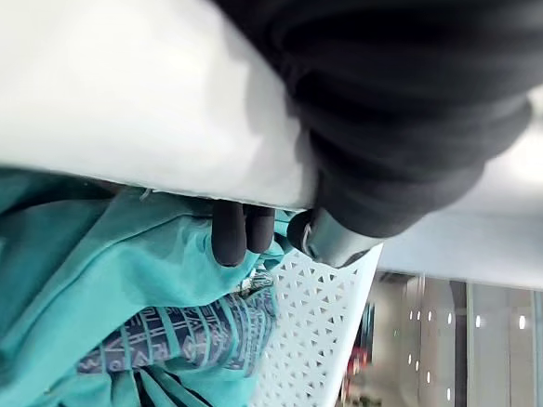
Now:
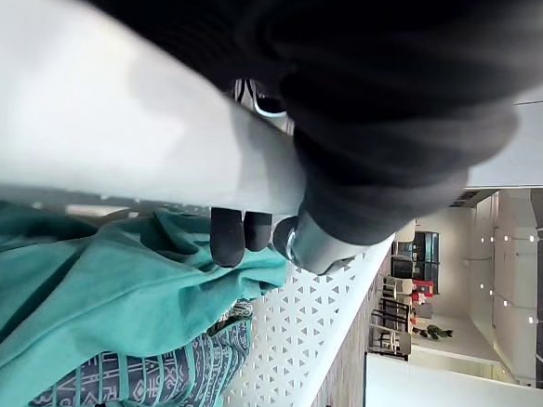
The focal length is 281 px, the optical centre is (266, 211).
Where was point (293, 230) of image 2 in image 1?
on the gripper
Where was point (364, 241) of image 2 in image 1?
on the gripper
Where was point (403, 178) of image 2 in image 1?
on the gripper
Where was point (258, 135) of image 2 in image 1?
moved
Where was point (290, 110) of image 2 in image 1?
on the gripper
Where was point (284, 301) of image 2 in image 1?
hidden
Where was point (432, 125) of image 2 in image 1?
on the gripper
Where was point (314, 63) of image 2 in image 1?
on the gripper
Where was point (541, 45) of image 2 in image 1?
on the gripper
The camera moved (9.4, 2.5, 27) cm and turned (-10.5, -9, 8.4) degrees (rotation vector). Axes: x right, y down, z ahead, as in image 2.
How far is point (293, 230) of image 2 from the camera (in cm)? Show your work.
Same point in image 1: it moves with the camera, so can't triangulate
Depth ≈ 10.0 cm
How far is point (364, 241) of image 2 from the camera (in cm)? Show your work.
Same point in image 1: it moves with the camera, so can't triangulate
Depth ≈ 8.0 cm
